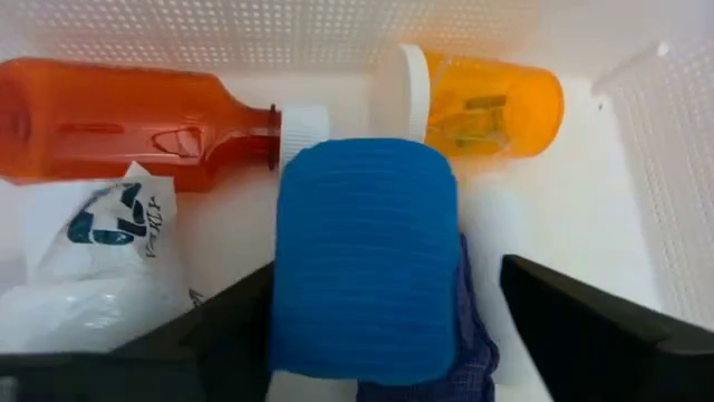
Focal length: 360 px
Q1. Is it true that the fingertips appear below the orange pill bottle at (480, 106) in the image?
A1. Yes.

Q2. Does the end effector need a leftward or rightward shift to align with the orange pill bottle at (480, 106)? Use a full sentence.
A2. To grasp the orange pill bottle at (480, 106), the jaws have to slide right.

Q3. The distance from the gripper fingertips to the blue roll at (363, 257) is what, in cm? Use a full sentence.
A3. Distance from the claw tips to the blue roll at (363, 257) is estimated at 3.4 cm.

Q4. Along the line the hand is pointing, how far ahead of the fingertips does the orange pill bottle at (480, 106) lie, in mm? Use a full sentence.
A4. The forward offset of the orange pill bottle at (480, 106) from the gripper's fingertips along the gripper's axis is 46 mm.

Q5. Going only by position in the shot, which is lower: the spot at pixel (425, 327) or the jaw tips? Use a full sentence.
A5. The spot at pixel (425, 327) is lower in the shot.

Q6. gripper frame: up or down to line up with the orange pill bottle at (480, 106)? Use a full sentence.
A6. In the end effector's frame, pointing straight at the orange pill bottle at (480, 106) requires the gripper to move up.

